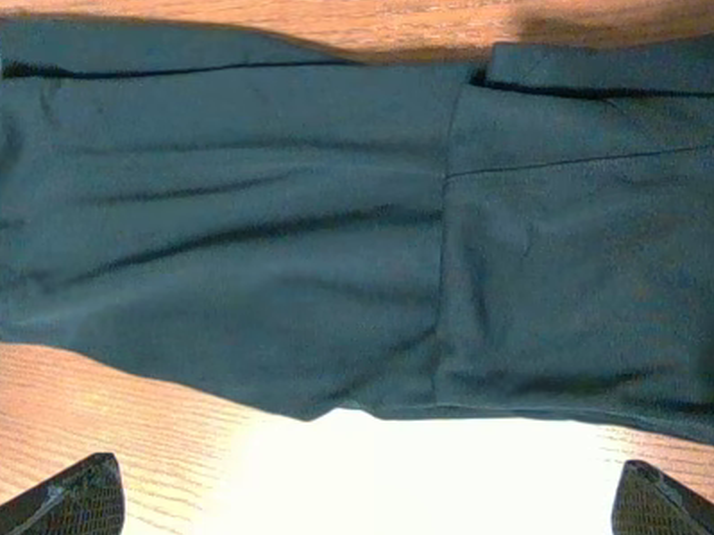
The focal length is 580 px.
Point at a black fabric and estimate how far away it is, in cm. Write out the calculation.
Pixel: (315, 233)
Edge pixels: (345, 405), (366, 67)
Size in pixels = √((366 - 345)² + (405 - 67)²) = 339 px
Physical size ≈ 17.1 cm
Distance = focal length × physical size / size in pixels = 580 × 17.1 / 339 = 29.3 cm
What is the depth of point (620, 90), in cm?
24.1
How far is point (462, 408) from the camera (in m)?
0.285
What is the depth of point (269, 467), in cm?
33.9
